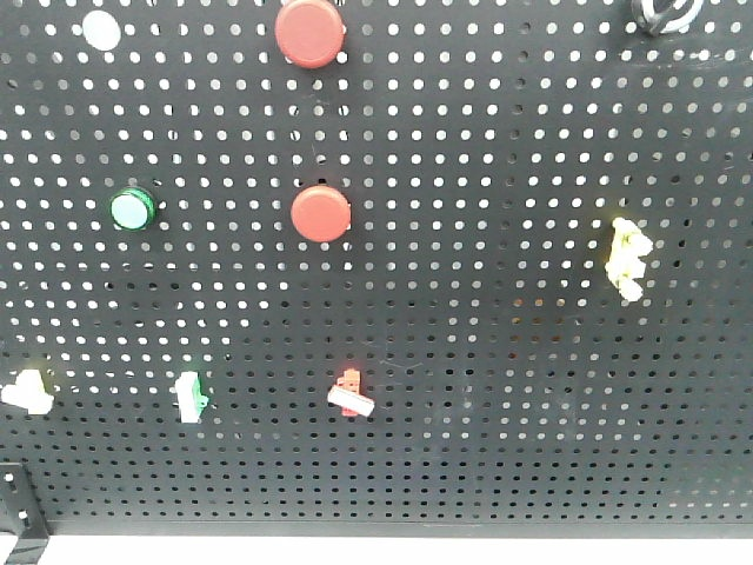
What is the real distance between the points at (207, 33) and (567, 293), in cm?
30.2
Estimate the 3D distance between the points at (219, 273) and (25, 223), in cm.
13.6
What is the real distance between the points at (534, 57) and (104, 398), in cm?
41.4
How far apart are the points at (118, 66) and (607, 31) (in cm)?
30.0
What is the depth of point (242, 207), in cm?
39.5
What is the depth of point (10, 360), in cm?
46.1
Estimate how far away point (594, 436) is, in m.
0.489
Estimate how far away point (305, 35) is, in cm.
32.8
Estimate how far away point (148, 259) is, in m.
0.416
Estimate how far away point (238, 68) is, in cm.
36.0
